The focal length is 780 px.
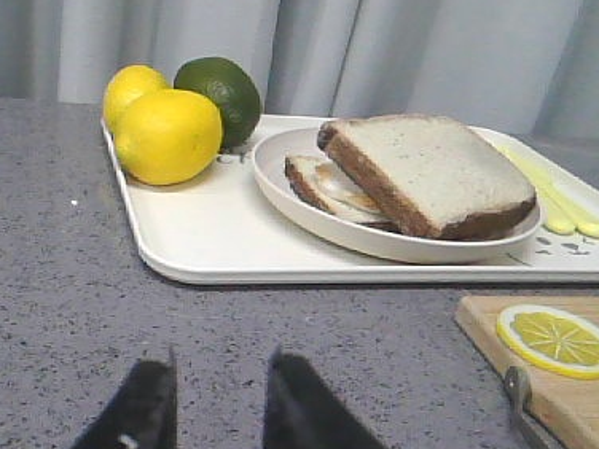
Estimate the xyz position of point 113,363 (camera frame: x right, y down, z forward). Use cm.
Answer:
(-8.4, 6.4, 34.9)

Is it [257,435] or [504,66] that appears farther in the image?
[504,66]

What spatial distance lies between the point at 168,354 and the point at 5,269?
0.357ft

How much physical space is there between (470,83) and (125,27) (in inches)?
13.94

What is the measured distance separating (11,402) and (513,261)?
0.342 m

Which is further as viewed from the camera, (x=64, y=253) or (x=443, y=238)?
(x=443, y=238)

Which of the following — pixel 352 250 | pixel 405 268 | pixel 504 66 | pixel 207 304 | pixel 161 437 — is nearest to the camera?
pixel 161 437

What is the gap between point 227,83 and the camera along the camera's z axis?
0.585 metres

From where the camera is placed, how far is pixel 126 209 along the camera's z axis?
18.56 inches

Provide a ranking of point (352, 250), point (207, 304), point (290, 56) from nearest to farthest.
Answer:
1. point (207, 304)
2. point (352, 250)
3. point (290, 56)

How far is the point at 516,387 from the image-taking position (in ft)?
1.238

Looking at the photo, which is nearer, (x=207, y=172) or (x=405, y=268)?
(x=405, y=268)

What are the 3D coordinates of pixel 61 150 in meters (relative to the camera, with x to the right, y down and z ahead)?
(-0.175, -0.055, 0.560)

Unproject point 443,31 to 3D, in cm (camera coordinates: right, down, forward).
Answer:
(14.0, -19.0, 78.9)

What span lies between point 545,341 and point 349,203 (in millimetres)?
156

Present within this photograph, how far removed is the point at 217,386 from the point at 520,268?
226mm

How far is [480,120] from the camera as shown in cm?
82.7

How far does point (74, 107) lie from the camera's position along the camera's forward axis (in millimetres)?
649

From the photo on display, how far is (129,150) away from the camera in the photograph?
1.657 ft

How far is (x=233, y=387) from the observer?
350 millimetres

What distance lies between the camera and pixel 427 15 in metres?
0.768

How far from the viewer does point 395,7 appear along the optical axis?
0.718 metres

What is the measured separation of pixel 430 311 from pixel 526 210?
0.127 meters
